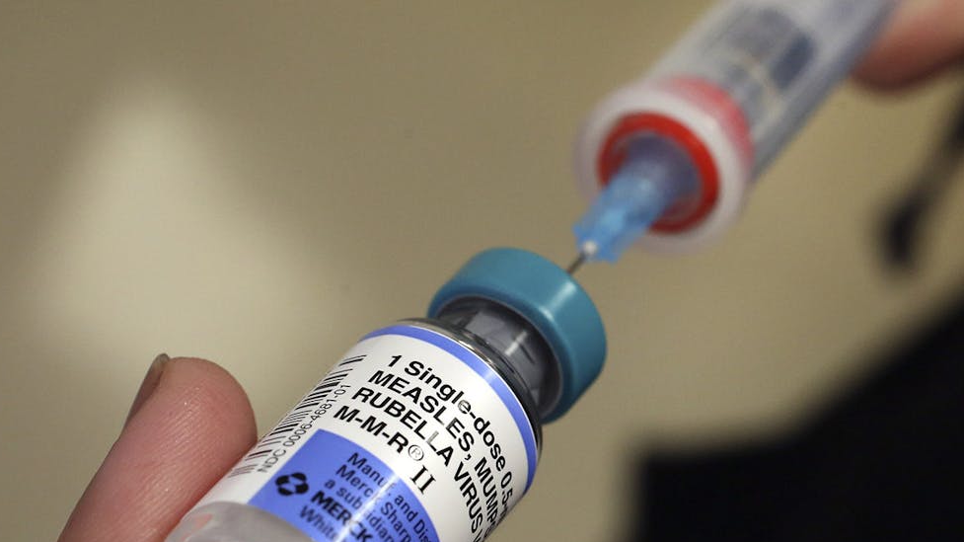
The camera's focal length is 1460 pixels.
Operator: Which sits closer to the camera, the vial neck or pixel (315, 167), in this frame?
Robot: the vial neck
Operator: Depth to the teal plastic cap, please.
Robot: approx. 12.5 cm
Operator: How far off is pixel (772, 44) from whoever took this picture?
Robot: approx. 14.9 cm
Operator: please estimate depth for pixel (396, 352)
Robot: approx. 11.8 cm
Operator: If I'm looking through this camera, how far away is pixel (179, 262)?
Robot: approx. 17.1 cm
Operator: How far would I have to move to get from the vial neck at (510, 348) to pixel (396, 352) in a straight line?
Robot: approx. 1.2 cm
